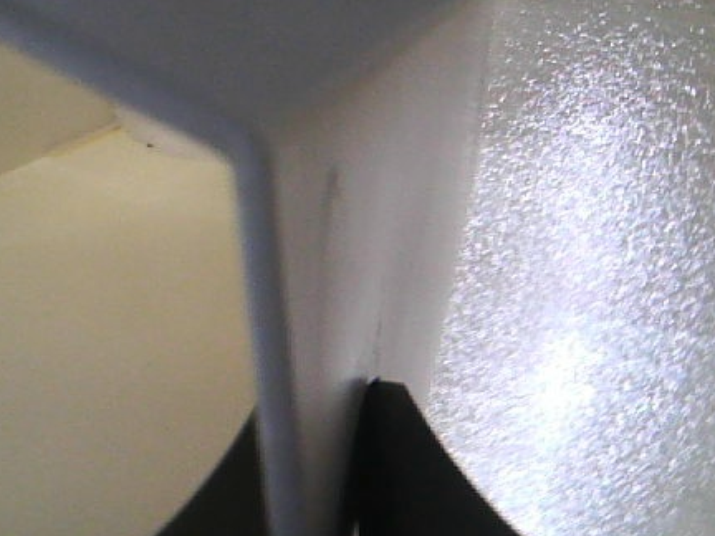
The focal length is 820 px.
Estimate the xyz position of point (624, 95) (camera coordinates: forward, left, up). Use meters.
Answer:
(0.529, -0.171, 0.111)

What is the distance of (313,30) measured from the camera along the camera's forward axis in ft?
0.289

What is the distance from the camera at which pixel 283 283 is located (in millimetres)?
67

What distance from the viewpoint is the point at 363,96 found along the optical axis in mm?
81

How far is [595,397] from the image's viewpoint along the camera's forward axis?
572mm

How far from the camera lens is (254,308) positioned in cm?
7.0

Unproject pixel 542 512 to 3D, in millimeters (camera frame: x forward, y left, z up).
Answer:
(1051, -230, -305)

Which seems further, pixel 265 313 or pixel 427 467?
pixel 427 467

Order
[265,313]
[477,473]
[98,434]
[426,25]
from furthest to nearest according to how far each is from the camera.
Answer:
1. [477,473]
2. [98,434]
3. [426,25]
4. [265,313]

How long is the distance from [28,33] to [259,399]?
0.156ft

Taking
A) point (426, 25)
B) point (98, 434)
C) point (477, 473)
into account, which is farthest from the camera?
point (477, 473)

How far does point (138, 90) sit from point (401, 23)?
5.1 centimetres

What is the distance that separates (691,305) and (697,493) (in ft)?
0.468

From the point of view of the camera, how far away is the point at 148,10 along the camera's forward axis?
0.078 meters

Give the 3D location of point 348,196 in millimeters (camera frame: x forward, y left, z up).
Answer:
(82, 1, 7)

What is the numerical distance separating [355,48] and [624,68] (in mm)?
488

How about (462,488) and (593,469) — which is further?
(593,469)

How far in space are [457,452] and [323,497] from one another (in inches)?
34.37

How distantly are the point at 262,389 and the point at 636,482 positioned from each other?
575mm

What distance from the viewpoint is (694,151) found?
20.85 inches

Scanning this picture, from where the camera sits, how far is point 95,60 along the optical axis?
64 mm

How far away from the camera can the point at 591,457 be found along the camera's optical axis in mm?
600
